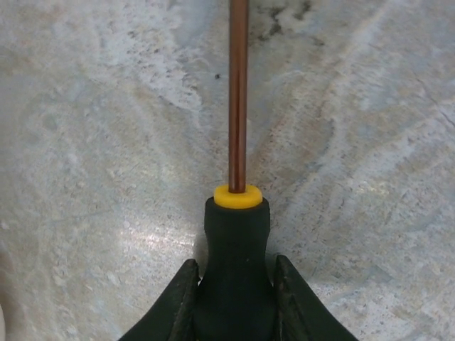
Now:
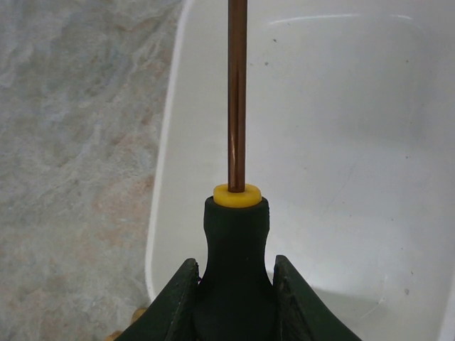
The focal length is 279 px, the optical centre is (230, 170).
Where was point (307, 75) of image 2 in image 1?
out of view
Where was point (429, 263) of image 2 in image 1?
[36, 257]
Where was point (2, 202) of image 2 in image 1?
out of view
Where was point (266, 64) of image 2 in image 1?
out of view
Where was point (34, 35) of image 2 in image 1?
out of view
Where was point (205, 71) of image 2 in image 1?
out of view
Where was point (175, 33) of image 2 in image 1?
out of view
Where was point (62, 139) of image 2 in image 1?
out of view
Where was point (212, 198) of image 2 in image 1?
on the gripper
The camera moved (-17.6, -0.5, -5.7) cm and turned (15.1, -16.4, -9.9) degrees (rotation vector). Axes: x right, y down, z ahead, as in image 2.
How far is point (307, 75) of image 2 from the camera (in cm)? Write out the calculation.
Match in image 1: out of view, so can't triangulate
Depth ≈ 20.0 cm
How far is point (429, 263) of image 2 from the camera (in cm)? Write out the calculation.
Match in image 1: (36, 257)
Lens distortion: small
Without the rotation = (36, 257) rotated by (-15.1, 16.4, 9.9) degrees = (108, 298)
Disparity in x = 108 - 429 = -321 px
Pixels from centre = 108 - 230 = -122 px
Depth = (focal length * move right - pixels from centre * move ahead) / disparity = (279 * (-17.6) - (-122) * (-5.7)) / (-321) = (-4910.4 - 695.4) / (-321) = -5605.8 / (-321) = 17.5 cm
